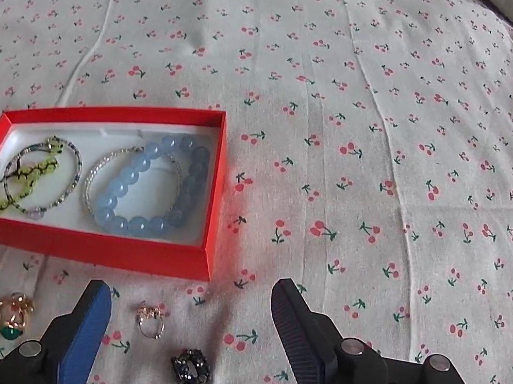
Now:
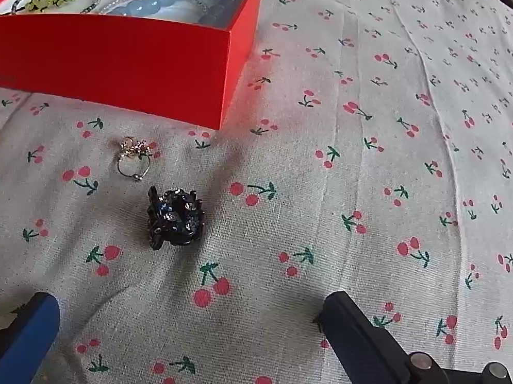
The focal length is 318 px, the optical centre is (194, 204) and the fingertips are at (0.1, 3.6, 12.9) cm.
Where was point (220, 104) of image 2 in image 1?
[208, 272]
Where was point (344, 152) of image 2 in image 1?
[310, 286]
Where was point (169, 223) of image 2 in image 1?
[187, 377]
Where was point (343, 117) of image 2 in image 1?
[310, 245]
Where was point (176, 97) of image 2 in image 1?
[171, 270]
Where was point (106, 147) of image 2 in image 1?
[127, 312]
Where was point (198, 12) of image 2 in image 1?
[173, 174]
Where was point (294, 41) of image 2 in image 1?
[263, 156]
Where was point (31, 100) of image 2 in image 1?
[50, 266]
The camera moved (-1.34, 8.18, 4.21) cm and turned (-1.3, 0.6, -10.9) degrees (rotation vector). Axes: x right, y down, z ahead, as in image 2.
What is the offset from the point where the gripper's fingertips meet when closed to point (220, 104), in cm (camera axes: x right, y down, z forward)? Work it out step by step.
Same point in image 1: (208, 272)
Lens distortion: small
With the camera's turn undone = (208, 272) rotated by (1.3, -0.6, 10.9) degrees = (192, 266)
Disparity in y = 266 - 104 = 162 px
Pixels from centre = 266 - 204 = 62 px
Depth = (focal length × move down - pixels from centre × move ahead) / disparity = (318 × 8.18 - 62 × 4.21) / 162 = (2601.24 - 261.02) / 162 = 2340.22 / 162 = 14.4 cm
Right of the camera ≈ 1.3 cm
Down from the camera ≈ -4.7 cm
From the fingertips = (right, down, depth) - fingertips = (1.3, -4.7, 14.4) - (0.1, 3.6, 12.9) = (1.2, -8.3, 1.5) cm
If I closed now, would that point be between the fingertips? no
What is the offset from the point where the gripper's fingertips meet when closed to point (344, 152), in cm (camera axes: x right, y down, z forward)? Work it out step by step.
Same point in image 1: (310, 286)
Lens distortion: too large to triangulate
Depth ≈ 13.9 cm
Right of the camera ≈ 7.2 cm
Down from the camera ≈ -2.5 cm
From the fingertips = (right, down, depth) - fingertips = (7.2, -2.5, 13.9) - (0.1, 3.6, 12.9) = (7.1, -6.1, 1.0) cm
If I closed now, would that point be between the fingertips? no
